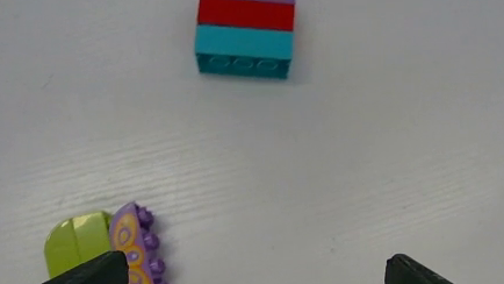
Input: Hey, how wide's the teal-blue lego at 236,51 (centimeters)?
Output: 3.1 cm
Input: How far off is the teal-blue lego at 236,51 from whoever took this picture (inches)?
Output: 11.4 in
